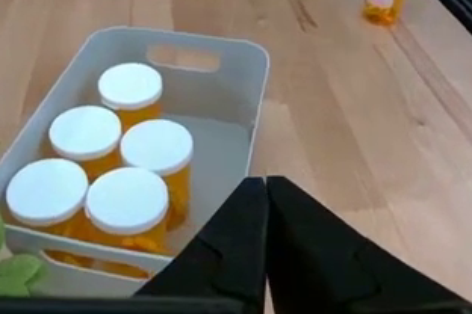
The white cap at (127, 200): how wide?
41 millimetres
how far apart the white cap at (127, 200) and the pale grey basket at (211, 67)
174 millimetres
